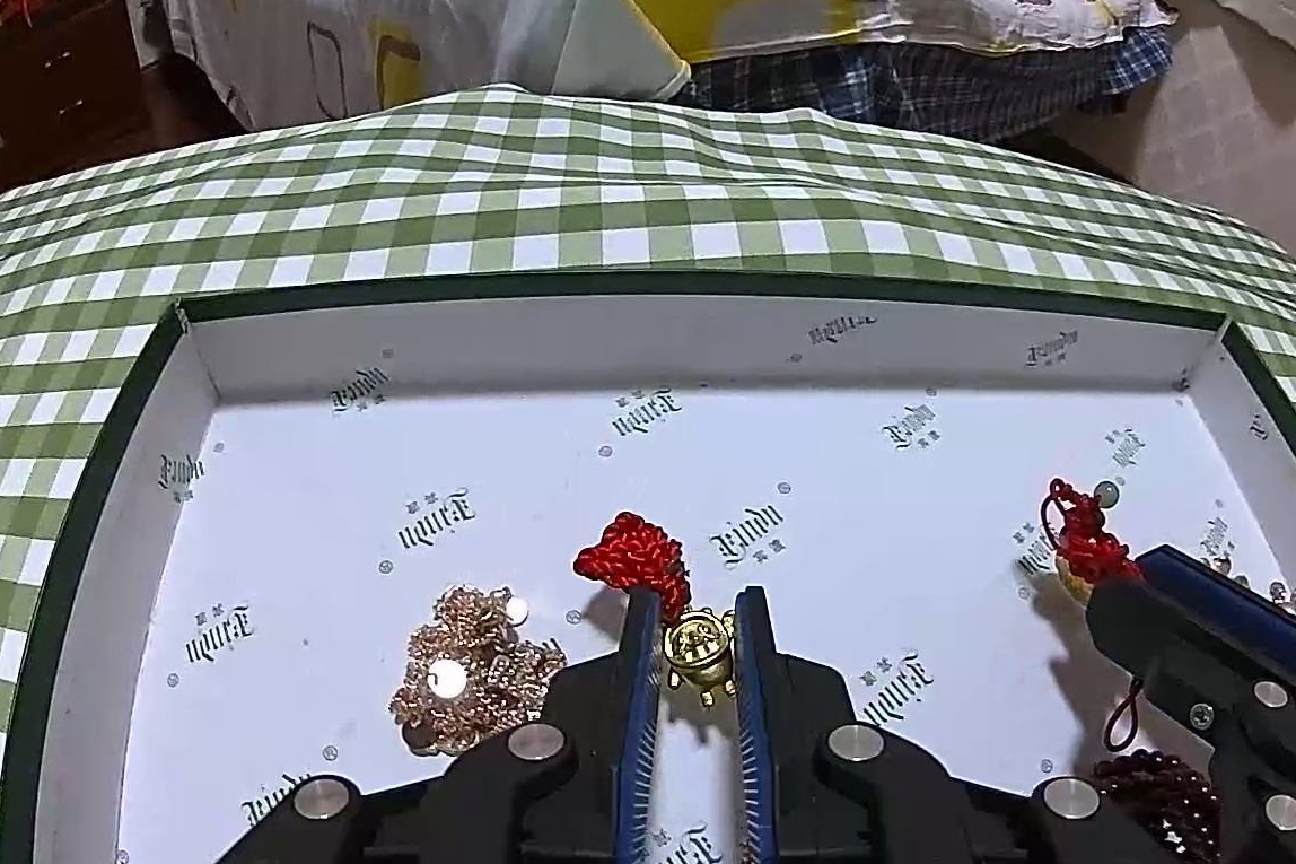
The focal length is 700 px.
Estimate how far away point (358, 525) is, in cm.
14.7
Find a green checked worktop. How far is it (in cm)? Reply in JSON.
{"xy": [587, 194], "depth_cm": 23.0}
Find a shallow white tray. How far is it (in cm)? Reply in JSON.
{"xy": [136, 522], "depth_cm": 12.2}
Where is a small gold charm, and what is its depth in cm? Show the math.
Location: (697, 655)
Edges: (697, 689), (700, 608)
Size in the image = √((700 − 697)² + (689 − 608)²) = 81 px
True size ≈ 1.6 cm
Depth = focal length × true size / size in the image = 700 × 1.6 / 81 = 13.8 cm
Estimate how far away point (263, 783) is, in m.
0.11
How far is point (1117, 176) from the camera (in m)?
1.36
